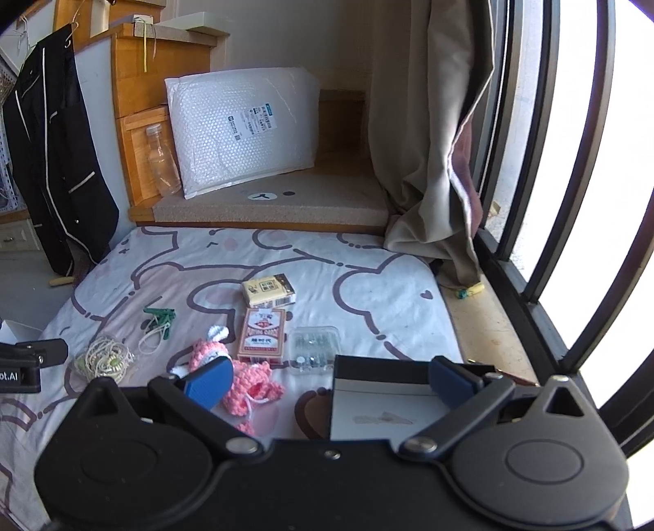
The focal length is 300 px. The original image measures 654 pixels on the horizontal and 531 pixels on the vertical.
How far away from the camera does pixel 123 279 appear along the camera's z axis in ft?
1.627

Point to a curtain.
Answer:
(429, 143)

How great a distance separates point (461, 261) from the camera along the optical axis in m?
0.596

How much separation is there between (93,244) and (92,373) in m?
0.502

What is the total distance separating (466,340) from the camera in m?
0.513

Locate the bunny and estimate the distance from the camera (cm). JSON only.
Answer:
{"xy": [241, 380], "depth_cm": 30.5}

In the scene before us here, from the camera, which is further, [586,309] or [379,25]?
[379,25]

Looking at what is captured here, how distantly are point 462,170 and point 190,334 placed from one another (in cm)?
56.4

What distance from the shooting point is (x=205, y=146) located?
2.082 ft

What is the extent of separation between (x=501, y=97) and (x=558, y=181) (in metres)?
0.232

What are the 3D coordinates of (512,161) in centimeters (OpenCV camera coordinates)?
(36.6, -24.9, 50.9)

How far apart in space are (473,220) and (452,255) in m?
0.089

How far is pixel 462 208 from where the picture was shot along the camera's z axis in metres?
0.523

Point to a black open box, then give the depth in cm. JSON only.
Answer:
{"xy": [379, 400], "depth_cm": 34.7}

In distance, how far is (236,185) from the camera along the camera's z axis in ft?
2.349

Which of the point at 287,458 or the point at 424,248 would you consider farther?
the point at 424,248

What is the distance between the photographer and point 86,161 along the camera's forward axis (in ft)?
1.639

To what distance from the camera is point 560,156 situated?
35.3 cm

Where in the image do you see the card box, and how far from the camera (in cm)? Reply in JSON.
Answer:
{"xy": [261, 334], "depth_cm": 39.9}

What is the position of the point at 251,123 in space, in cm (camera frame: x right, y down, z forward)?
(-21.2, -40.9, 68.1)

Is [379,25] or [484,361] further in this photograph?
[379,25]
